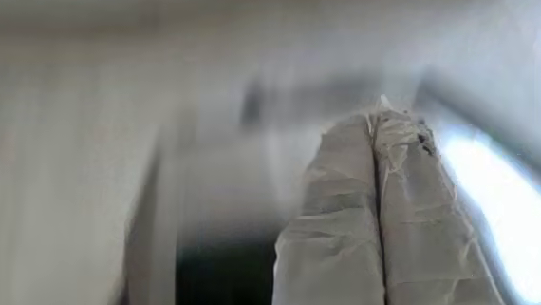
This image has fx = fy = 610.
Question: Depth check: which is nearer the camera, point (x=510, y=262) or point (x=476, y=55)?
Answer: Between point (x=510, y=262) and point (x=476, y=55), the one closer to the camera is point (x=510, y=262).

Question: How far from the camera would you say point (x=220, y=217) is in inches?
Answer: The depth of point (x=220, y=217) is 22 inches.

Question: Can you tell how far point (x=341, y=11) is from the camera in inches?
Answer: The picture puts point (x=341, y=11) at a depth of 28 inches.

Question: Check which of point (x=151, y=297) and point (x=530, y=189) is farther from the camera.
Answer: Between point (x=151, y=297) and point (x=530, y=189), the one lying at greater depth is point (x=151, y=297).

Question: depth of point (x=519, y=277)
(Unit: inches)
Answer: Relative to the camera, point (x=519, y=277) sits at a depth of 17 inches.

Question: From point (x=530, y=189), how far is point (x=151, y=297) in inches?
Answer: The distance from point (x=530, y=189) to point (x=151, y=297) is 15 inches.

